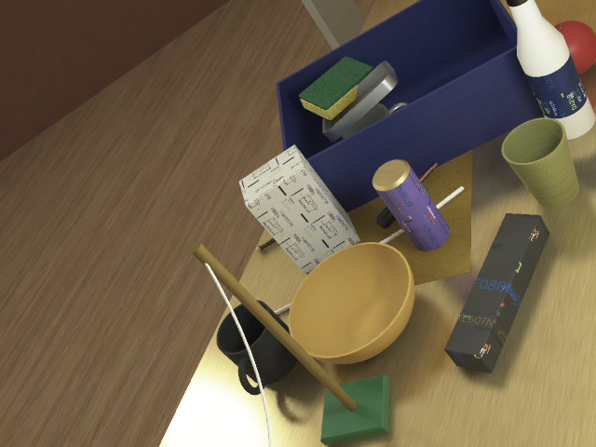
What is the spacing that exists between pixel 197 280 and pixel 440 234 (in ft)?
6.298

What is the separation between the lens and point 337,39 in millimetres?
2766

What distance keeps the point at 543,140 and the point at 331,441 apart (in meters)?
0.455

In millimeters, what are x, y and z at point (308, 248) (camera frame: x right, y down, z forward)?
(16, 36, 1095)

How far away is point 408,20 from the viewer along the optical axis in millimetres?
1243

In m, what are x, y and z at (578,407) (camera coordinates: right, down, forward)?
(0.286, 0.187, 0.763)

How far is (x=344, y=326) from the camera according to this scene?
1.007 metres

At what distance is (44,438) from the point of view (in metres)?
2.702

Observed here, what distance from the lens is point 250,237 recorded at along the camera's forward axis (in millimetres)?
2822

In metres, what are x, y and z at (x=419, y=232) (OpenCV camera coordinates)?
(0.159, 0.012, 0.987)

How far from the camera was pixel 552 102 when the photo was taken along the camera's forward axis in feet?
3.196

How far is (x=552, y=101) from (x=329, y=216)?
0.336 m

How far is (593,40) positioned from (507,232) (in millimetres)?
335

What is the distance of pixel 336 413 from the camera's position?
90.6 cm

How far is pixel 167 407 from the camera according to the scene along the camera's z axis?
2457mm

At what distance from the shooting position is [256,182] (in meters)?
1.053

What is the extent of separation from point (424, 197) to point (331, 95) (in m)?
0.299
